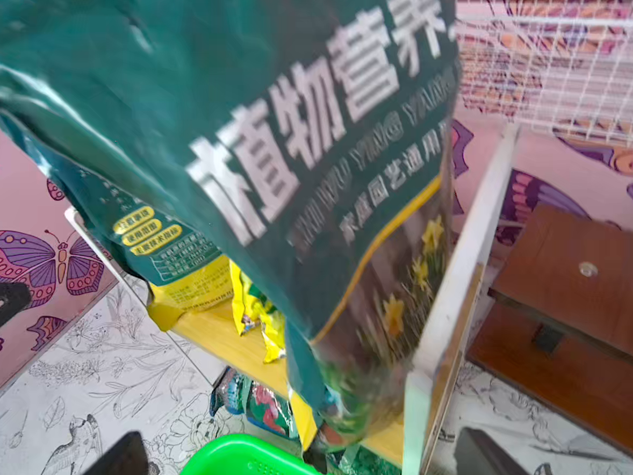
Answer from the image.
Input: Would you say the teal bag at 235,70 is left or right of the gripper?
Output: left
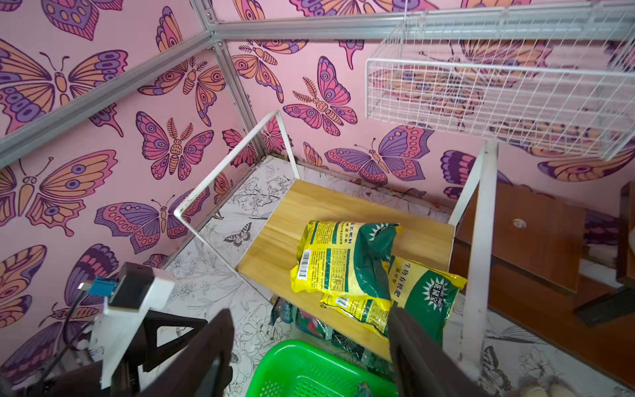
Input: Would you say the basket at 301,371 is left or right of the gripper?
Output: left
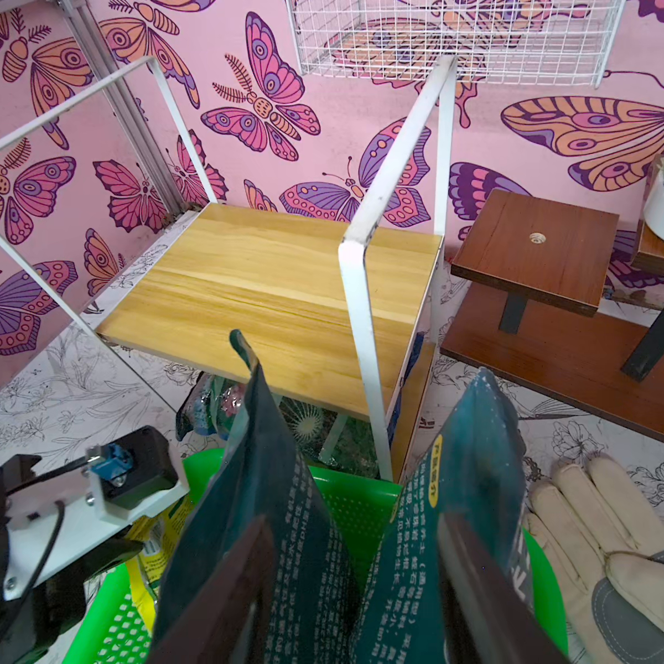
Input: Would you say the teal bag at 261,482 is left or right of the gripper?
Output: left
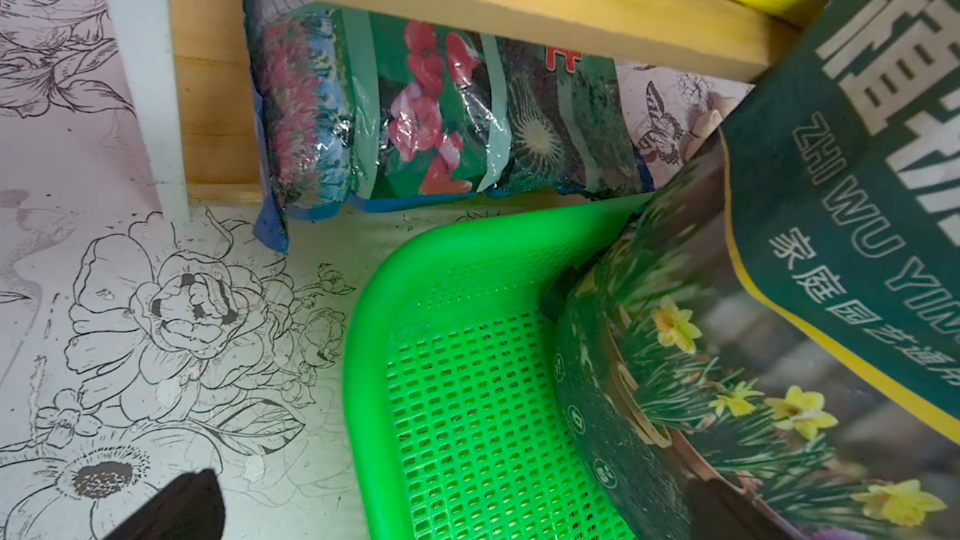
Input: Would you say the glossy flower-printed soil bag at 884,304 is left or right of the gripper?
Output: right
